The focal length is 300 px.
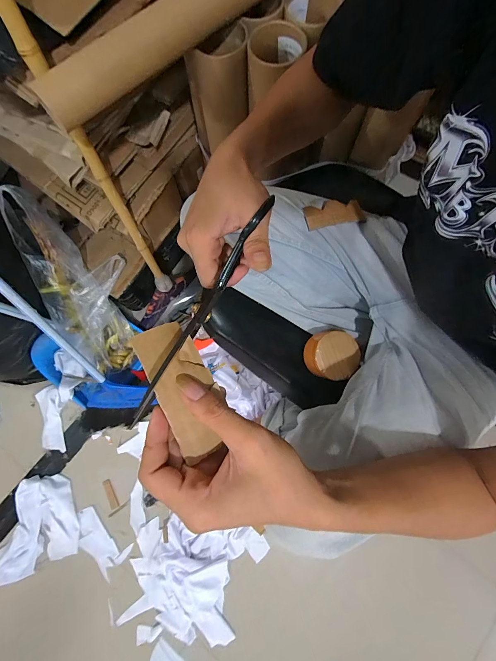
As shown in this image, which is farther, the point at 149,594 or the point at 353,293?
the point at 149,594

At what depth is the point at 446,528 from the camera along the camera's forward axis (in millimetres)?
269

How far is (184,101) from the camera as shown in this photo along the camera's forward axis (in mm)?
631

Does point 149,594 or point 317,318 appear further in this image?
point 149,594

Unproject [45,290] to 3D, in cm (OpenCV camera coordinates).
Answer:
(-52.1, -10.4, 76.8)

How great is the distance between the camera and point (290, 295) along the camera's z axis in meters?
0.49

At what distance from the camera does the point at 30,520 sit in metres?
0.82

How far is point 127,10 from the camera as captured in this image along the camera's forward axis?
0.47 metres

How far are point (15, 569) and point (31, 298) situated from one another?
72.5cm

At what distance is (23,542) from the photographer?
0.81m

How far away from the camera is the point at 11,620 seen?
2.642 ft

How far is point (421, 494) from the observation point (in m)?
0.27

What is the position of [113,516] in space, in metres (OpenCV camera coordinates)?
(-0.377, 0.523, 0.840)

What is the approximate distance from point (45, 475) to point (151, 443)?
0.91 m

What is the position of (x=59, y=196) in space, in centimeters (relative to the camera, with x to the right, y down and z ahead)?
(-41.1, -29.4, 65.3)

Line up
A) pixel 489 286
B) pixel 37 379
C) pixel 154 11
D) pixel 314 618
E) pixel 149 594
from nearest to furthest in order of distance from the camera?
pixel 489 286, pixel 154 11, pixel 149 594, pixel 37 379, pixel 314 618

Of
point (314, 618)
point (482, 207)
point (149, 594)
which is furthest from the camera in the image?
point (314, 618)

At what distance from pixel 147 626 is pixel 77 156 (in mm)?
1116

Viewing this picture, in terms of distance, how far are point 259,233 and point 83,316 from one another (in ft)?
2.32

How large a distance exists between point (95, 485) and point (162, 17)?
3.339 ft

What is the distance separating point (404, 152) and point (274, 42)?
379mm

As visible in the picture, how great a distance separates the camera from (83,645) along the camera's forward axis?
80.9 cm
